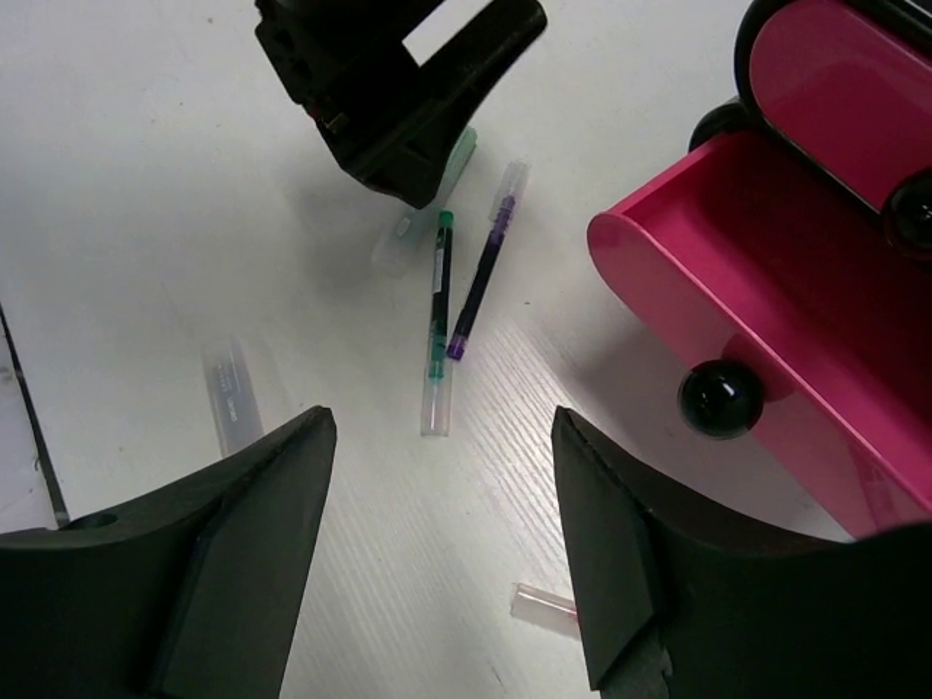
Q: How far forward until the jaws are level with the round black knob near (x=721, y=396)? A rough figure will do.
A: About 4 centimetres
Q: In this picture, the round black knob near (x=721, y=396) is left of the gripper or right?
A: Right
